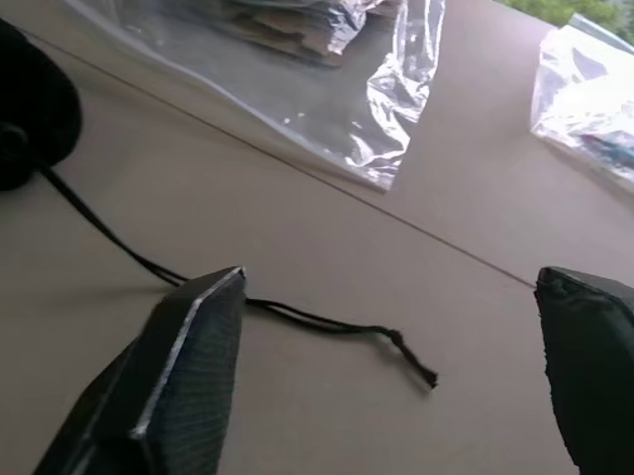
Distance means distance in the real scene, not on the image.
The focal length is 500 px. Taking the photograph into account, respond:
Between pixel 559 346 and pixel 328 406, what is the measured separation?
13.2cm

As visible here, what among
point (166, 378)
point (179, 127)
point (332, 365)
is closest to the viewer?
point (166, 378)

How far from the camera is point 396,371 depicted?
0.22m

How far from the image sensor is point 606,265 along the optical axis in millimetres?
300

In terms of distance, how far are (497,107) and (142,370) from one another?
15.04 inches

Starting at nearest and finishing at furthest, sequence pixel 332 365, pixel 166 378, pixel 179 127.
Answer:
pixel 166 378, pixel 332 365, pixel 179 127

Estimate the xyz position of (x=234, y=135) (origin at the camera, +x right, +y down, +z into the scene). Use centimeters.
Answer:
(-4.9, -6.2, 30.3)

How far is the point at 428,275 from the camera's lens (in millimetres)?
264

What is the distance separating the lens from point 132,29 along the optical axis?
32.5 centimetres

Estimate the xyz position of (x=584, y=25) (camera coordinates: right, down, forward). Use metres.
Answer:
(0.276, -0.219, 0.496)

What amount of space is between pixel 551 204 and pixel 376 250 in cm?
14.2

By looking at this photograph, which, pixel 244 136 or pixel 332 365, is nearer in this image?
pixel 332 365

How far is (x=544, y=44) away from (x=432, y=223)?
0.29m

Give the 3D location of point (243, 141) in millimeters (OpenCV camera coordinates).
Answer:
(-44, -58, 303)

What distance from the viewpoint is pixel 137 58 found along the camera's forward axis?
1.064 feet

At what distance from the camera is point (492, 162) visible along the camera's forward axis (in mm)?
343

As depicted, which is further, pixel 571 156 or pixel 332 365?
pixel 571 156

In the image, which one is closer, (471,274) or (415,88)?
(471,274)

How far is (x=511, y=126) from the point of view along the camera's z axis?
14.79 inches

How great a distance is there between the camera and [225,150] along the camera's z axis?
0.971 feet

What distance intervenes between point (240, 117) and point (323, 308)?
0.466ft

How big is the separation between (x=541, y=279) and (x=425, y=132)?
10.50 inches

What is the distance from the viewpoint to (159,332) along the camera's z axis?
0.07 metres
